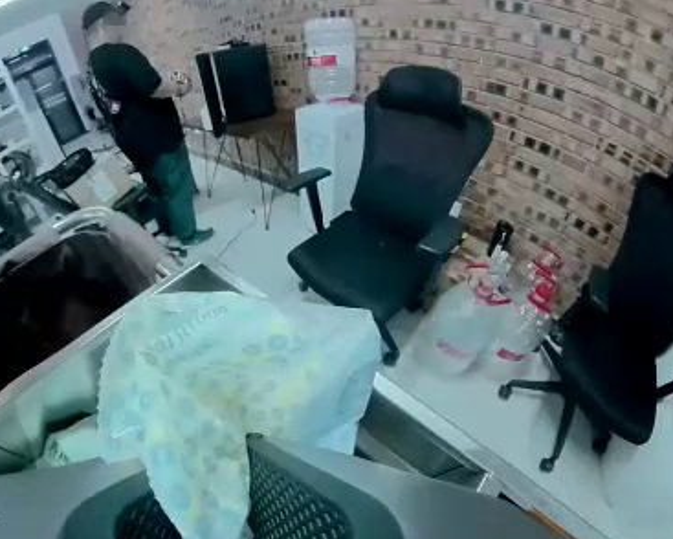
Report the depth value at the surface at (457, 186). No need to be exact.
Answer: The surface at (457, 186) is at a depth of 139 cm.
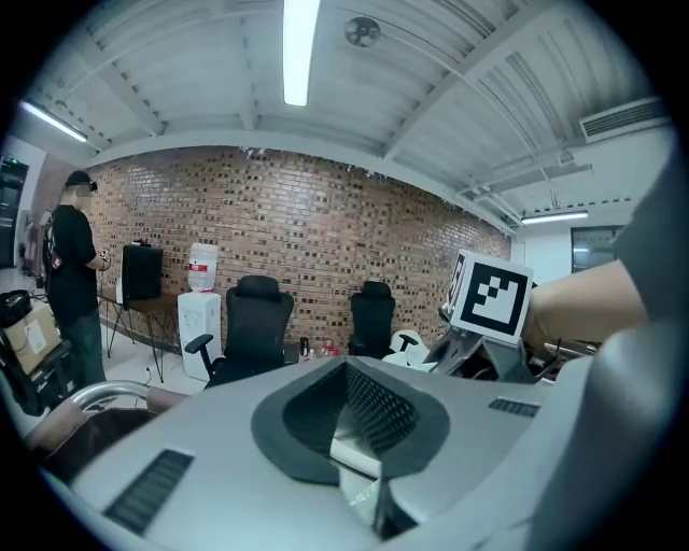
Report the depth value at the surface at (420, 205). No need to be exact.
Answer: The surface at (420, 205) is at a depth of 272 cm.
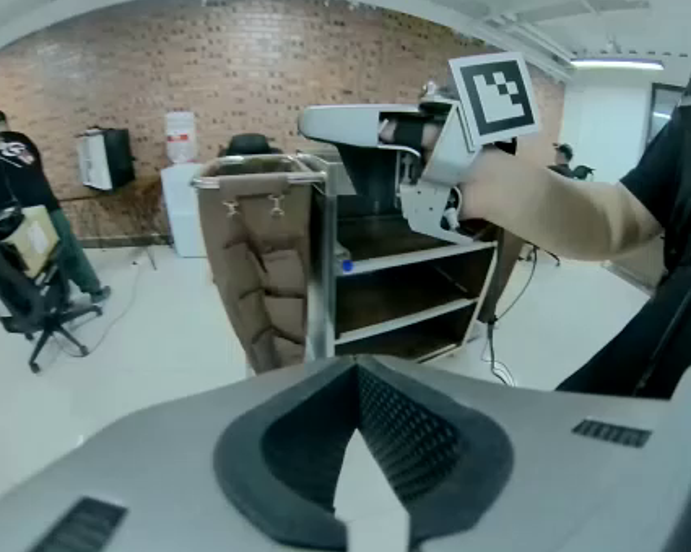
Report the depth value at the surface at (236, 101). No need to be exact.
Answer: The surface at (236, 101) is at a depth of 243 cm.
